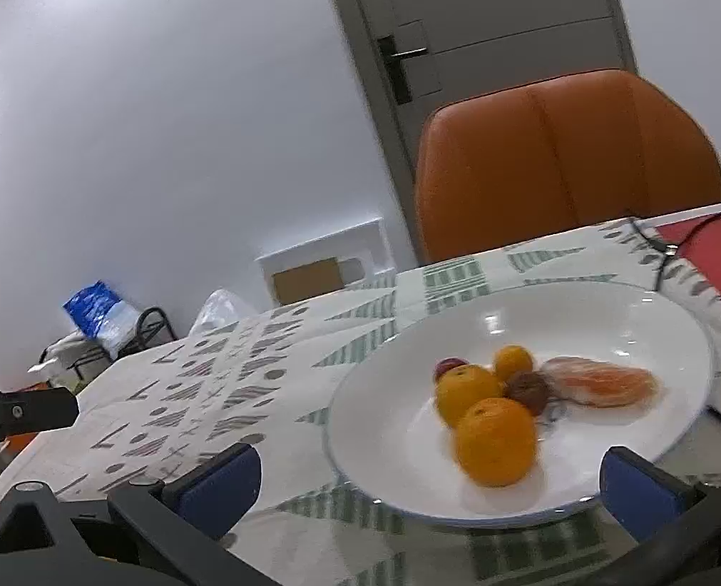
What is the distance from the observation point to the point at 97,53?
1681mm

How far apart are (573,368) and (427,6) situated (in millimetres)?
1565

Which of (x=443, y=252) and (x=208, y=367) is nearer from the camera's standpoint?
(x=208, y=367)

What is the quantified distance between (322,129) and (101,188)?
0.901 meters

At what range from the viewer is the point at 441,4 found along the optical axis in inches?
59.05

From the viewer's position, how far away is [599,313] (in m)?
0.303

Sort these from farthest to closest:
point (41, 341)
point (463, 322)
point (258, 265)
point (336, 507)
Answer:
point (41, 341)
point (258, 265)
point (463, 322)
point (336, 507)

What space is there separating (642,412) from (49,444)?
0.553 m

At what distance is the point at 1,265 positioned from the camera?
2.043 m

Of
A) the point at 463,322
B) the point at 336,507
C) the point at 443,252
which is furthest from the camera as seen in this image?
the point at 443,252

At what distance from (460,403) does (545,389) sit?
4.7 cm

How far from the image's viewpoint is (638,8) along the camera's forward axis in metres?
1.285

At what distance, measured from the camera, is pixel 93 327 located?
1845 millimetres

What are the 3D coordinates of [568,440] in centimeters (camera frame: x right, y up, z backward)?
(10.4, -7.4, -24.6)

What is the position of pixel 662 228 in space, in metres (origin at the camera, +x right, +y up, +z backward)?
(0.296, 0.068, -0.465)

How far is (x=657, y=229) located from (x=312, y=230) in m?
1.437

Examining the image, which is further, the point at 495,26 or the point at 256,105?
the point at 256,105

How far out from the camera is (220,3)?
1.580 m

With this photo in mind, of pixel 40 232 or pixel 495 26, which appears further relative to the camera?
pixel 40 232

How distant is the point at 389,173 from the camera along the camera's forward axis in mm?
1719

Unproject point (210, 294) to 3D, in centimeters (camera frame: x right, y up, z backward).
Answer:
(-56.8, -0.1, -195.7)

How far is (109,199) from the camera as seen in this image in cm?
187.8

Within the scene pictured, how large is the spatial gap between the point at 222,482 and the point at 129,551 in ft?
0.107
